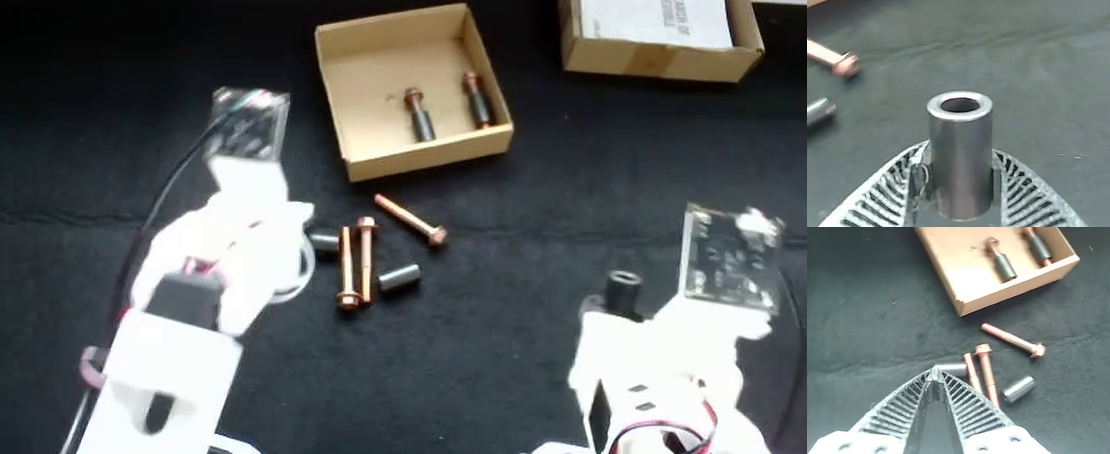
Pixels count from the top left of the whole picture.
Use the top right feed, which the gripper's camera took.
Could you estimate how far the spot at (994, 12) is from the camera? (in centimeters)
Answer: 33.8 cm.
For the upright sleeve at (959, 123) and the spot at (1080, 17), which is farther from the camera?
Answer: The spot at (1080, 17).
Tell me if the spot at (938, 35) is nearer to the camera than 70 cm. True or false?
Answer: True.
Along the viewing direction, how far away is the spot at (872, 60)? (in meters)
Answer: 0.332 m.
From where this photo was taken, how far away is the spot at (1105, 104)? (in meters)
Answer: 0.305 m.
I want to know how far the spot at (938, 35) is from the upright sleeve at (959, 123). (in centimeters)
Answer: 23.2 cm.
